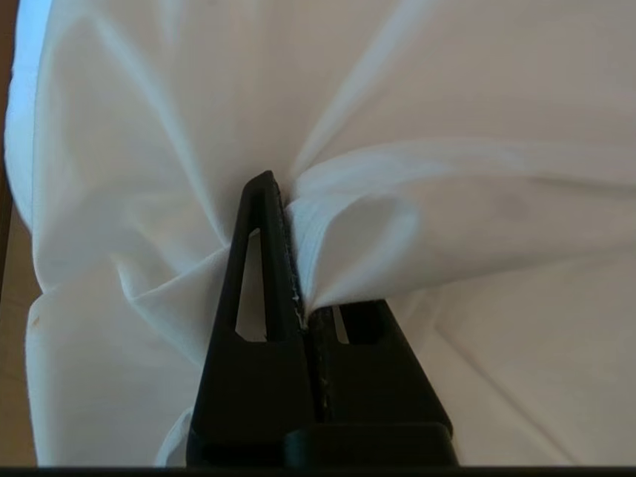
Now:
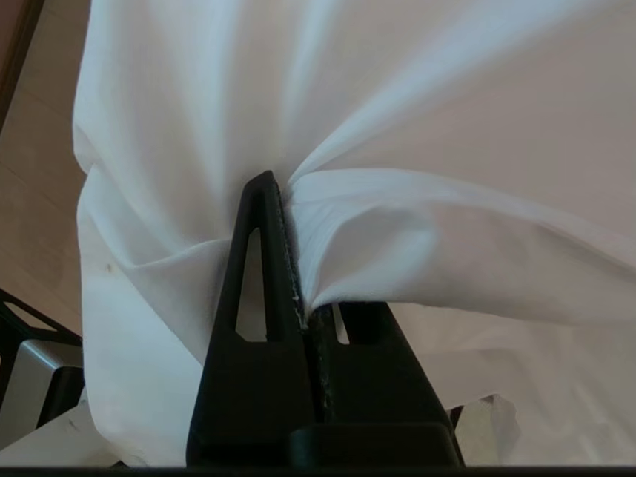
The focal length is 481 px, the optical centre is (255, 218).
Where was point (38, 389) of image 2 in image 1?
out of view
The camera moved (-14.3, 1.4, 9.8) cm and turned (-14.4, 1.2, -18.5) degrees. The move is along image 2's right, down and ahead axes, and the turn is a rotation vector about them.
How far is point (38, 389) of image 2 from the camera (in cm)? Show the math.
Match in image 1: out of view, so can't triangulate
Estimated depth ≈ 46.3 cm
